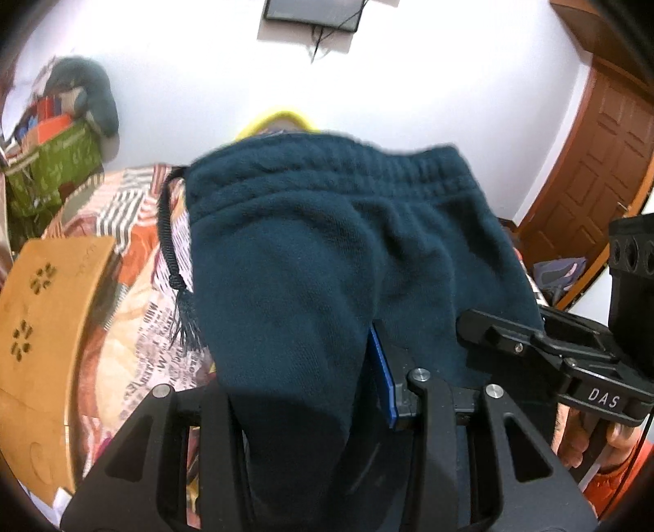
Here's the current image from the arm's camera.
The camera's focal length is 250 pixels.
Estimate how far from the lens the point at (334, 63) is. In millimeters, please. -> Its depth is about 880 mm.
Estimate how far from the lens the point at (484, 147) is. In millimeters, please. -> Maybe 1328 mm.
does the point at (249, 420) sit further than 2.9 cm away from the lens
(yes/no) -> Yes
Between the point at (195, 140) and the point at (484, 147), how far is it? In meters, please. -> They're about 1.748 m apart.
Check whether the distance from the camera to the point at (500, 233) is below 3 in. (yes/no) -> No
